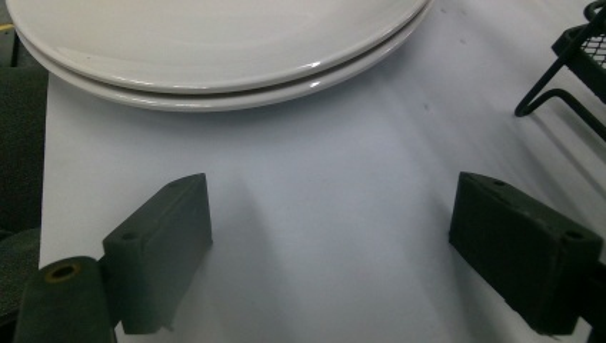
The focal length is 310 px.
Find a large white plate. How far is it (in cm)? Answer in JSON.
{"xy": [186, 46], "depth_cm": 14.1}
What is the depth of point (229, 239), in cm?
10.4
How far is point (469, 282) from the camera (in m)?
0.095
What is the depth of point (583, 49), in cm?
9.5
